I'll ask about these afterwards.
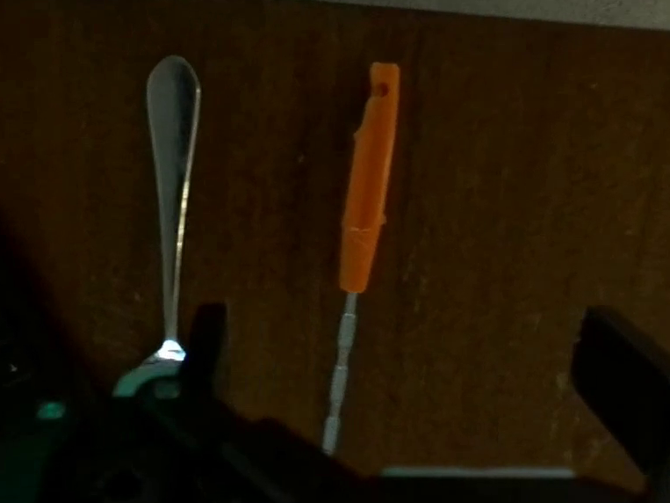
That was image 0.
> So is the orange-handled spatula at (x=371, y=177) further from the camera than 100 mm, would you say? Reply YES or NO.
YES
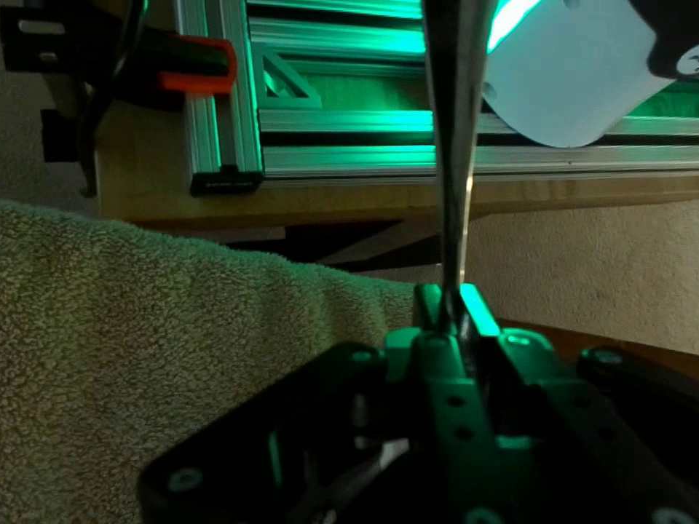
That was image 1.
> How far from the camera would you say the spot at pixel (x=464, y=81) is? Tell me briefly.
Somewhere near 123 mm.
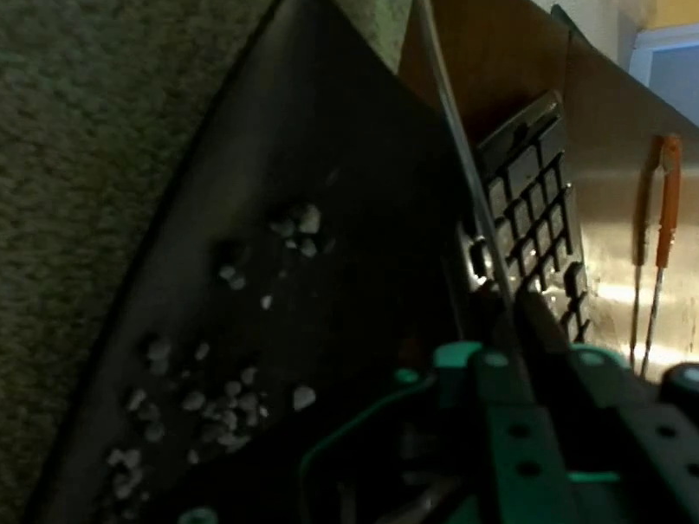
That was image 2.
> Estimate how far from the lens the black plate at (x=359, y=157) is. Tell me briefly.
It's about 195 mm away.
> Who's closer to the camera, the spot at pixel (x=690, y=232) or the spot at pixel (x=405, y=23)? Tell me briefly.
Looks like the spot at pixel (x=405, y=23).
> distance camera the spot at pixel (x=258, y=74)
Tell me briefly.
Looks like 158 mm.
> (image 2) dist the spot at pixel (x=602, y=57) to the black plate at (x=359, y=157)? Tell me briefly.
Roughly 257 mm.
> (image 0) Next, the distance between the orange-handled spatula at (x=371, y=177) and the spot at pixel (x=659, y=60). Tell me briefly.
approx 143 mm
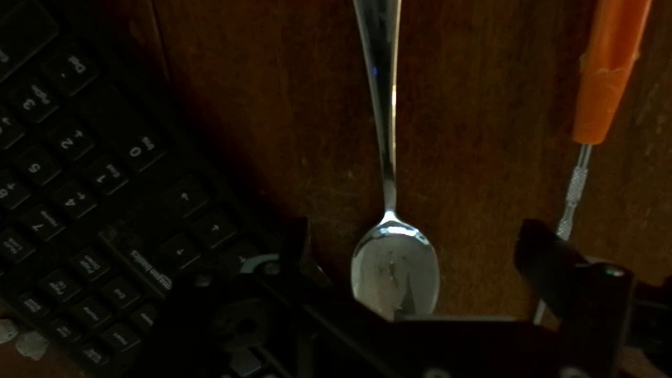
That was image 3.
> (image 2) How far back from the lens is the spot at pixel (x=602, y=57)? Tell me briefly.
About 381 mm.
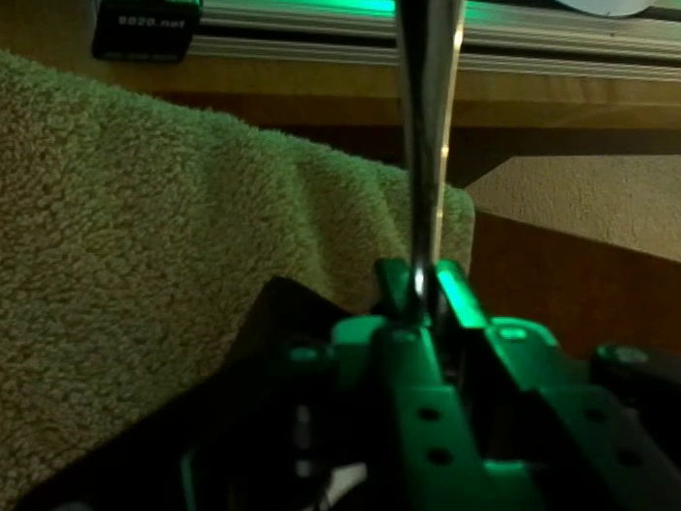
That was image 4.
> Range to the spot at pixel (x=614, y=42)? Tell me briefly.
Roughly 363 mm.
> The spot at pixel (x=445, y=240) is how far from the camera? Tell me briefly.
Approximately 270 mm.
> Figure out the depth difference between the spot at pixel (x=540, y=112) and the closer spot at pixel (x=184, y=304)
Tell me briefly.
176 mm, approximately.
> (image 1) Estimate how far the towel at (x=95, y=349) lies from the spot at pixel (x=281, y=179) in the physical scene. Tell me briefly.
~136 mm
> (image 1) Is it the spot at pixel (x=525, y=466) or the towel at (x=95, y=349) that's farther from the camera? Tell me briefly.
The farther one is the towel at (x=95, y=349).
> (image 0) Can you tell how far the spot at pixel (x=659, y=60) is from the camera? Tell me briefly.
Estimated at 310 mm.
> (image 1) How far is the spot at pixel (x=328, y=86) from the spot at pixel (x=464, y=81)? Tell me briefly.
It comes to 223 mm.
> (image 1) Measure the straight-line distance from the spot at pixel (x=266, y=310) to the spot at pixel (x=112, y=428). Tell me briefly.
I'd say 88 mm.
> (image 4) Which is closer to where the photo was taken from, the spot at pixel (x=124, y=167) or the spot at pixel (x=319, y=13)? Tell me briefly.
The spot at pixel (x=124, y=167) is nearer.
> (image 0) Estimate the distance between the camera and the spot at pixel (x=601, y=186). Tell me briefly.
Roughly 319 mm.
